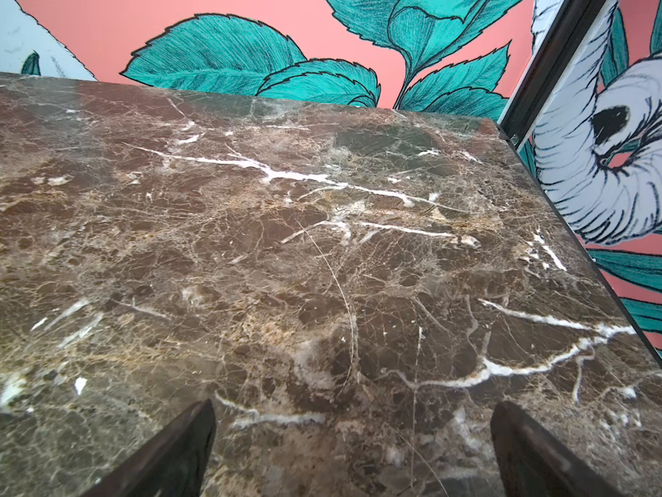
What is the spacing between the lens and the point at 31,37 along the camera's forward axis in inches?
13.77

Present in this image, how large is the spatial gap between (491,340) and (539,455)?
131 mm

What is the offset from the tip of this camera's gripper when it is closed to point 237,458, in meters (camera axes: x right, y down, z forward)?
(-0.050, 0.042, 0.042)

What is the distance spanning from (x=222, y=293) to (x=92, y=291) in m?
0.078

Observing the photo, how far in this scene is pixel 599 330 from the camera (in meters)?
0.184

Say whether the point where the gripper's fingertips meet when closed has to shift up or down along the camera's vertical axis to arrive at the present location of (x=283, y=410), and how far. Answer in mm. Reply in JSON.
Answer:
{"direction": "down", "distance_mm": 28}

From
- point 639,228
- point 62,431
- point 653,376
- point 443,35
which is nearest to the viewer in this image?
point 62,431

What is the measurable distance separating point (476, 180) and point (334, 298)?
199mm

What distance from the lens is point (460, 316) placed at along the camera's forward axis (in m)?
0.185

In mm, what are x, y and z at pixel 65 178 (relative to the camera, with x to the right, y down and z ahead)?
(-214, -53, 244)

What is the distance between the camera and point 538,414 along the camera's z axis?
0.150 metres

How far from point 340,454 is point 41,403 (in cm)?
15.0

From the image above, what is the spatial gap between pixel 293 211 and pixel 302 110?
0.529 ft

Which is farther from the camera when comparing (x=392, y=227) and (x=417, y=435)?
(x=392, y=227)

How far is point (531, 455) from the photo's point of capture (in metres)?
0.063

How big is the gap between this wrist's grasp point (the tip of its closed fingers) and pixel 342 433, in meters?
0.062

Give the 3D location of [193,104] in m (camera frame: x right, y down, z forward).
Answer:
(-0.153, -0.150, 0.327)

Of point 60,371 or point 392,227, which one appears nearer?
point 60,371

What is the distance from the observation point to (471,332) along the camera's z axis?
0.587ft

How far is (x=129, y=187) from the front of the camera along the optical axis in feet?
0.794

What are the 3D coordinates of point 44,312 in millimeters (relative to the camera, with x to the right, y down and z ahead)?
(-166, 35, 175)

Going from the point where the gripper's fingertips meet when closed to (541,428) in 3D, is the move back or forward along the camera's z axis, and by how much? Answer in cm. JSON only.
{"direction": "back", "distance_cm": 2.5}

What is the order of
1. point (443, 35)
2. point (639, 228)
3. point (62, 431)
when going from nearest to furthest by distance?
point (62, 431), point (639, 228), point (443, 35)

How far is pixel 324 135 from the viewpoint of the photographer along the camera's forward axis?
0.311 m

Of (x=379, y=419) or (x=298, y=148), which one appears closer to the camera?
(x=379, y=419)

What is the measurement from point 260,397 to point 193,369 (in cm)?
4.0

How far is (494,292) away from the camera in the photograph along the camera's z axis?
0.198 metres
